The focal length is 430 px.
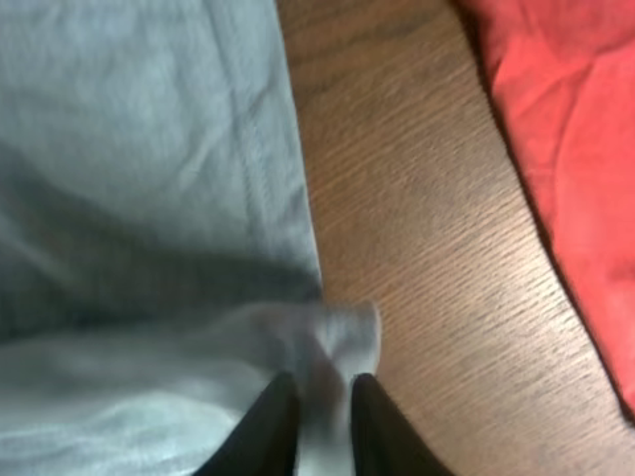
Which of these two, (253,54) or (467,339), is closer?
(253,54)

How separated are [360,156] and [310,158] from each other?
0.02 m

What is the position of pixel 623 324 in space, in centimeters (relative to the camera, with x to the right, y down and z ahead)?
(12.2, 3.4, 16.7)

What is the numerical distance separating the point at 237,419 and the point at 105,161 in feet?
0.35

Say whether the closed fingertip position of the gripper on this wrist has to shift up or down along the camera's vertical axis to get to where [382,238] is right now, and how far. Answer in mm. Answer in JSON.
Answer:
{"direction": "up", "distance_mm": 34}

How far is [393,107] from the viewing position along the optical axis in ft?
0.49

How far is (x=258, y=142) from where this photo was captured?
14.7 cm

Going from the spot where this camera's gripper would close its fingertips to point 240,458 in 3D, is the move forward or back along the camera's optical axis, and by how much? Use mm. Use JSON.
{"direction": "back", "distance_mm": 36}

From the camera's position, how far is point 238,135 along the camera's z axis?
0.15 meters

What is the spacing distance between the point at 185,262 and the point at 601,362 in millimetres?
171

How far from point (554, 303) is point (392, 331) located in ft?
0.22

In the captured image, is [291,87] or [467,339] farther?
[467,339]

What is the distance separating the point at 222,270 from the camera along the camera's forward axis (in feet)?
0.51

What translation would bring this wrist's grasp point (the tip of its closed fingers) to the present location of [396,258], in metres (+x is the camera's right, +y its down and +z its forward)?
(0.028, -0.027, 0.065)

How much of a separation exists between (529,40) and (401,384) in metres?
0.13

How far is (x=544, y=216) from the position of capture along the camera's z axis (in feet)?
0.52

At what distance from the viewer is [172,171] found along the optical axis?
5.82 inches

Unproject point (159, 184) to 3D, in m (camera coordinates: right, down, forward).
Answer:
(-0.054, -0.018, 0.148)

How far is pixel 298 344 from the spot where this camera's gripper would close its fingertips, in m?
0.07

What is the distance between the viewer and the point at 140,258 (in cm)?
15.3

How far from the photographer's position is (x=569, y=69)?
14.6 centimetres

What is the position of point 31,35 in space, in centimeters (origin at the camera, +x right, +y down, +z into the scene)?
(-9.1, -6.5, 13.6)

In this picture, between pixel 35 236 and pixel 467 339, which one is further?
pixel 467 339

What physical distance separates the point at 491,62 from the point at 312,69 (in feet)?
0.20

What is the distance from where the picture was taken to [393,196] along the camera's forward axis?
15.5cm
